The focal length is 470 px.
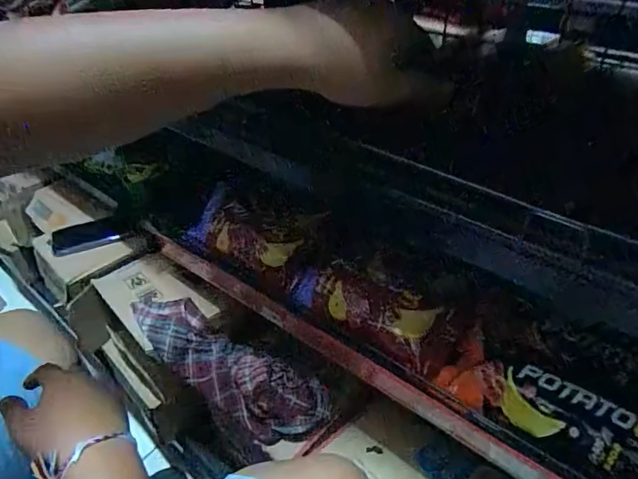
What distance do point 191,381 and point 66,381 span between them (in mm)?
252

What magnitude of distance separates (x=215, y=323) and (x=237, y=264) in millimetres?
157

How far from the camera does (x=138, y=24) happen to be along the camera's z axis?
32.0 centimetres

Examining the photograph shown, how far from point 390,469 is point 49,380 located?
16.74 inches

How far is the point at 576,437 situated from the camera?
1.406 ft

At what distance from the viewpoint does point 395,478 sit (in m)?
0.602

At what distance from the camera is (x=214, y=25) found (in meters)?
0.321

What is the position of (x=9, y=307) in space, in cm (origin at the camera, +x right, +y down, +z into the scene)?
(-50.8, 11.1, 75.3)

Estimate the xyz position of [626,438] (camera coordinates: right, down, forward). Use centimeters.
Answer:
(26.9, 17.4, 41.5)

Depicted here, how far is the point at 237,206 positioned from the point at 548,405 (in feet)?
1.544

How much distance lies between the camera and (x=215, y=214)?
0.716 meters

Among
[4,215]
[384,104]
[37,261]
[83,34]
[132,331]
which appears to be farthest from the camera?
[4,215]

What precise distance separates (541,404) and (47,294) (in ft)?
2.664

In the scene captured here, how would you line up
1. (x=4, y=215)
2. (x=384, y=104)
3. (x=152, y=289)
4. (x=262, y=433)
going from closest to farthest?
(x=384, y=104)
(x=262, y=433)
(x=152, y=289)
(x=4, y=215)

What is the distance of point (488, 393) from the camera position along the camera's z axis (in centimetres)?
47.7

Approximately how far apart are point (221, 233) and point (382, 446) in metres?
0.372

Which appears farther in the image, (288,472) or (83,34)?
(288,472)

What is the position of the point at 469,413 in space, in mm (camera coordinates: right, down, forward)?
(149, 173, 468)

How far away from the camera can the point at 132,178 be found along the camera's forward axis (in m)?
0.860

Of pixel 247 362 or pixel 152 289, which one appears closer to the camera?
pixel 247 362

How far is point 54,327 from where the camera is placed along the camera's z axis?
0.781 m

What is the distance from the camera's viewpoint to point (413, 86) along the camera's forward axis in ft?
1.326

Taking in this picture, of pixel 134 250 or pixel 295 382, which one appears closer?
pixel 295 382
